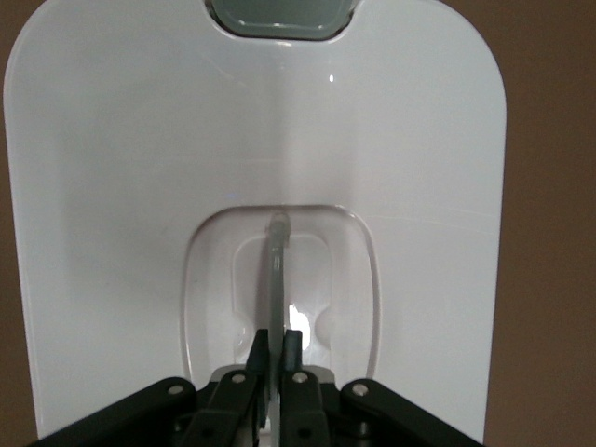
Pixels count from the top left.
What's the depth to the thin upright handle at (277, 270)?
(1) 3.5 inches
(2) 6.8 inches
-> 2
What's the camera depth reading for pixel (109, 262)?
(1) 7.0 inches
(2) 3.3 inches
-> 1
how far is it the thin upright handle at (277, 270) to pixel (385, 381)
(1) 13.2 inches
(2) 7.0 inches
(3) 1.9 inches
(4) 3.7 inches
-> 4
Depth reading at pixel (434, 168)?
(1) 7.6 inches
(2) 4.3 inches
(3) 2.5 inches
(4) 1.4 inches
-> 1
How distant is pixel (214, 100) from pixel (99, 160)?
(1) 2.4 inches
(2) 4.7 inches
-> 1
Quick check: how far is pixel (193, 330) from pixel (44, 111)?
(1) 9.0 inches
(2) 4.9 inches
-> 2
